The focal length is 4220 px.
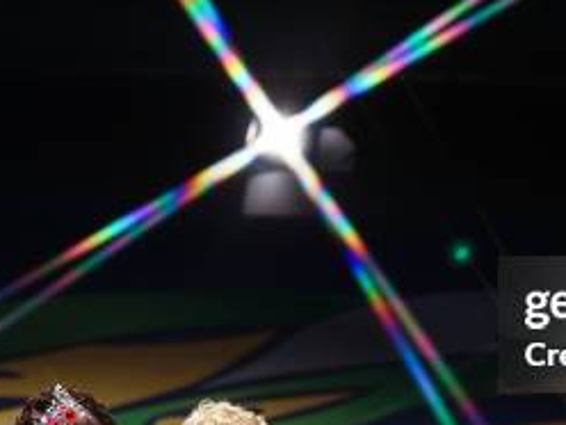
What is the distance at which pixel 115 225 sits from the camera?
13594 mm

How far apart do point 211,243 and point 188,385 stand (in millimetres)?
469

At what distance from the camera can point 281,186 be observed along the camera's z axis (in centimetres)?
1359

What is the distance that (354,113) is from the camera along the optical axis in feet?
44.5

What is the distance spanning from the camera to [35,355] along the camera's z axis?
1356cm

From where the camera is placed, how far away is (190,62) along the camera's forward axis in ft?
44.0

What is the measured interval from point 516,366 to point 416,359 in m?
0.34

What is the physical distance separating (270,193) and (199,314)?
0.46 metres

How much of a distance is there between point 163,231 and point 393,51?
3.17ft

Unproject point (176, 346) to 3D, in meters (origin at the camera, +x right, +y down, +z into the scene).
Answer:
(-0.34, 0.43, 13.61)

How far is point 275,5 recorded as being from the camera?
13.1 meters

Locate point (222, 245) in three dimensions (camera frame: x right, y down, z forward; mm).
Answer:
(-196, 107, 13689)

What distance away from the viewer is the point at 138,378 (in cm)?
1357

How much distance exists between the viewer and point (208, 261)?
13.7m

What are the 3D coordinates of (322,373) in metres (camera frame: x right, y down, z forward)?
(0.13, 0.52, 13.63)

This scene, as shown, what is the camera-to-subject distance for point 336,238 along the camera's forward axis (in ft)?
44.8

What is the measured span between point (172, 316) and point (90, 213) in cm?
43

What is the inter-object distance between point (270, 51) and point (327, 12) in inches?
10.1
